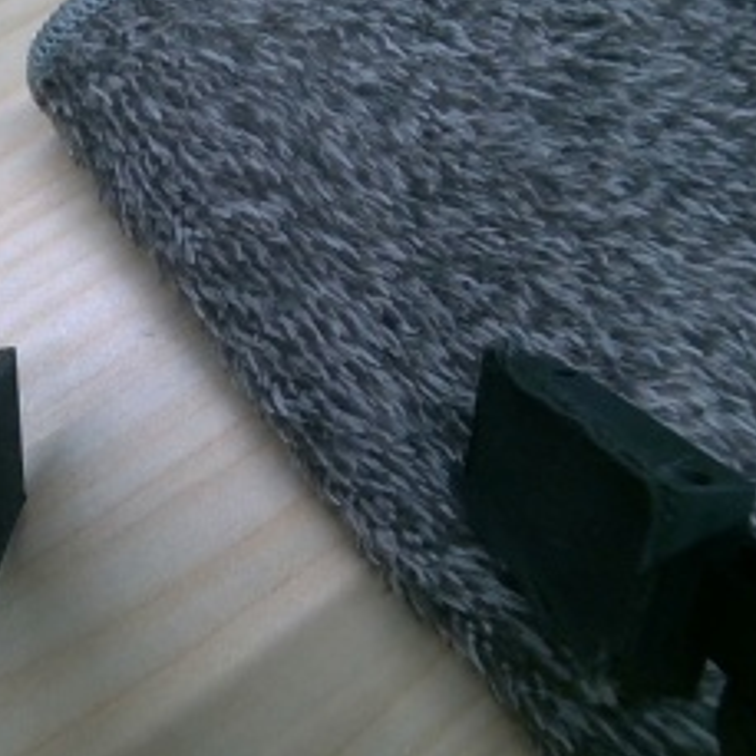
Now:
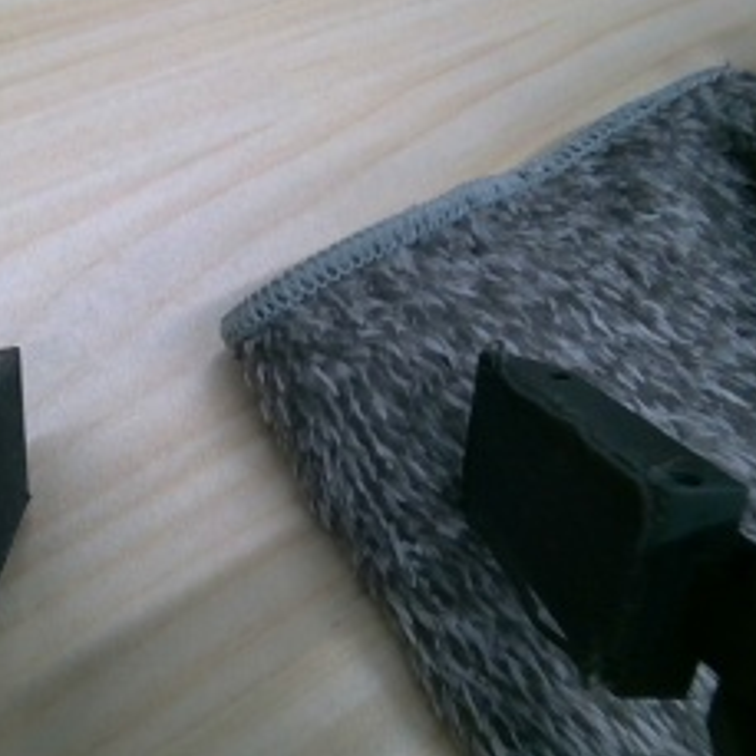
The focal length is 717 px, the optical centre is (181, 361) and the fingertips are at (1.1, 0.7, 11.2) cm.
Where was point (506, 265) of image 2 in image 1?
[295, 2]
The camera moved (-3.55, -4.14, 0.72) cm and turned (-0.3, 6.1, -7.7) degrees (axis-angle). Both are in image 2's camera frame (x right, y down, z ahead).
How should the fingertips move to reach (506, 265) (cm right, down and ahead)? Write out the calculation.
In image 1: (295, 2)
Lens distortion: small
Corrected for the turn = (295, 2) rotated by (0.3, -6.1, 7.7) degrees = (265, 16)
Parallax in y = 16 - 265 = -249 px
Pixels from centre = 16 - 361 = -345 px
Depth = (focal length · move down - pixels from centre · move ahead) / parallax = (717 · (-4.14) - (-345) · 0.72) / (-249) = (-2968.38 - (-248.4)) / (-249) = -2719.98 / (-249) = 10.9 cm
Right of the camera = (x - centre x) · depth / focal length = (506 - 181) · 10.9 / 717 = 4.9 cm
Down from the camera = (y - centre y) · depth / focal length = (265 - 361) · 10.9 / 717 = -1.5 cm
From the fingertips = (right, down, depth) - fingertips = (4.9, -1.5, 10.9) - (1.1, 0.7, 11.2) = (3.8, -2.2, -0.3) cm
Between the fingers? no
